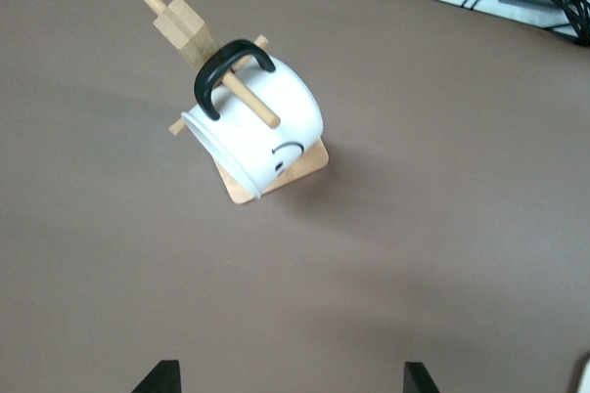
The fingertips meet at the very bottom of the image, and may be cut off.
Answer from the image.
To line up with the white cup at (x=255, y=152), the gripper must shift left.
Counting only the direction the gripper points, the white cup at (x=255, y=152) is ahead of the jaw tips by 14.2 cm.
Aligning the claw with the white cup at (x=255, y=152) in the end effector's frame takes 3.7 cm left and 11.8 cm up.
